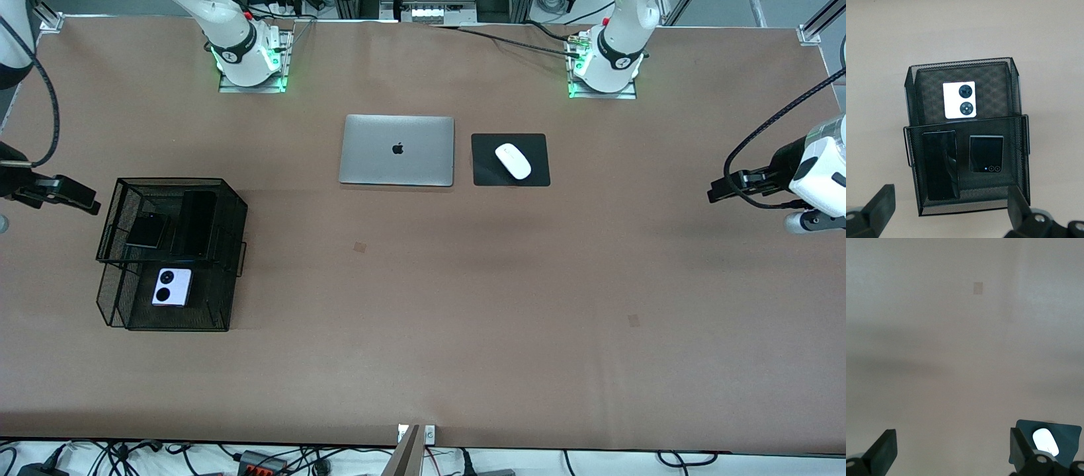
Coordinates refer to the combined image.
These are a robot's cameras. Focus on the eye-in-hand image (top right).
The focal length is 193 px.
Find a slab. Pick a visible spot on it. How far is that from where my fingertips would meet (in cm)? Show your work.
Where the fingertips would meet: pixel (953, 189), depth ~ 16.4 cm
Slab: pixel (940, 165), depth ~ 41.6 cm
Forward = object depth - fingertip depth = 41.6 - 16.4 = 25.2 cm
Right of the fingertips ~ -4.4 cm
Down from the fingertips ~ 3.9 cm
Straight-line distance = sqrt(forward**2 + right**2 + down**2) = sqrt(25.2**2 + (-4.4)**2 + 3.9**2) = 25.9 cm
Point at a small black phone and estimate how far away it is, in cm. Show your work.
Position in the image: (987, 154)
Edges: (986, 136), (986, 172)
Span in pixels = 172 - 136 = 36 px
True span ~ 8.1 cm
Distance = focal length * true span / span in pixels = 193 * 8.1 / 36 = 43.4 cm
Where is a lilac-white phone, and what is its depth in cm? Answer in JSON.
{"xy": [960, 100], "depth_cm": 45.4}
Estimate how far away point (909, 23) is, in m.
0.507
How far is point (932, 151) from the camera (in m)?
0.413
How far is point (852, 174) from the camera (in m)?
0.556
